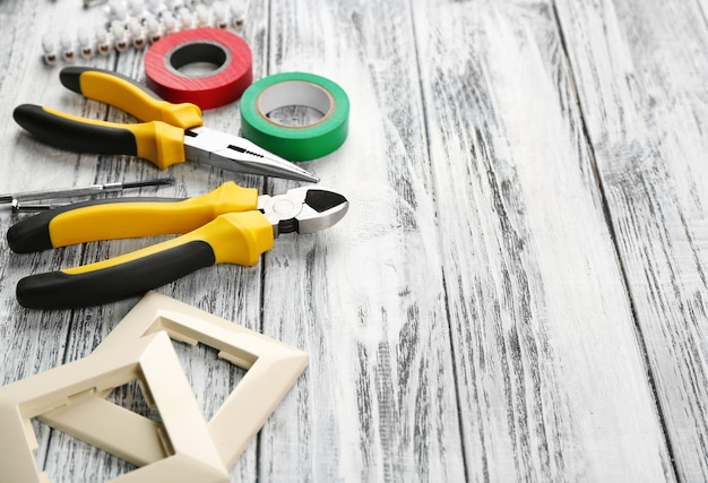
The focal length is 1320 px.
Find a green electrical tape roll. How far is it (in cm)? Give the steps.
Pixel: (295, 95)
Endpoints: (241, 110), (347, 120)
Size in the image = sqrt((347 - 241)^2 + (120 - 110)^2) = 106 px
Actual size: about 5.9 cm
Distance = focal length * actual size / size in the image = 1320 * 5.9 / 106 = 73.5 cm
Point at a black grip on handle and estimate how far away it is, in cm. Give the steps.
Pixel: (114, 279)
Endpoints: (19, 300), (214, 257)
Size in the image = sqrt((214 - 19)^2 + (300 - 257)^2) = 200 px
Actual size: about 9.7 cm
Distance = focal length * actual size / size in the image = 1320 * 9.7 / 200 = 64.0 cm
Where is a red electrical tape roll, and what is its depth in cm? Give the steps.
Pixel: (195, 53)
Endpoints: (145, 68), (250, 67)
Size in the image = sqrt((250 - 145)^2 + (68 - 67)^2) = 105 px
Actual size: about 6.1 cm
Distance = focal length * actual size / size in the image = 1320 * 6.1 / 105 = 76.7 cm
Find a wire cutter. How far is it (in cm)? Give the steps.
Pixel: (170, 259)
Endpoints: (20, 279), (346, 201)
Size in the image = sqrt((346 - 20)^2 + (279 - 201)^2) = 335 px
Actual size: about 16.8 cm
Distance = focal length * actual size / size in the image = 1320 * 16.8 / 335 = 66.2 cm
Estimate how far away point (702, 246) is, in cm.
70.2
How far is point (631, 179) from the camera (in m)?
0.738
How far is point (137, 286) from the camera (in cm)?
64.5
